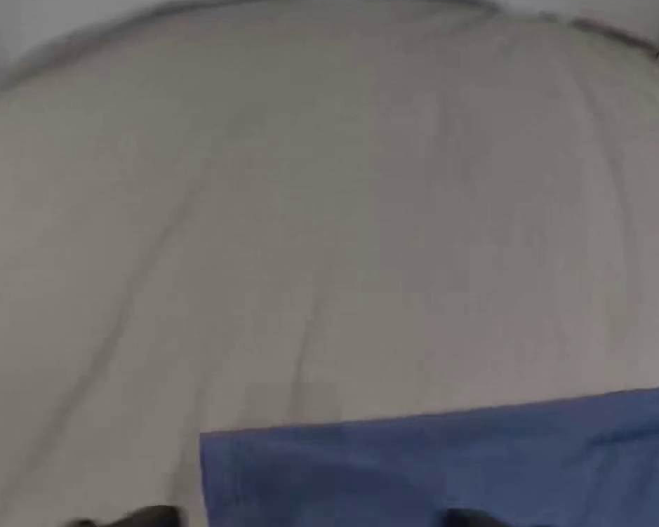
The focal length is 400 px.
Pixel (566, 131) and pixel (293, 172): which of them is farther from the lens?
pixel (566, 131)

Estimate how far pixel (83, 93) lies from pixel (234, 271) in the physical scene. Use centimeters.
37.6

Please verify whether the lens is less than 30 cm from pixel (374, 394). Reply YES or NO.
YES

What's the camera depth reading for pixel (234, 271) (centimeters)?
22.8

How much distance separates the camera from pixel (83, 93) (centimeters)?
41.0

Compute the depth of pixel (630, 376) in camera coordinates. Use centimeters.
18.3

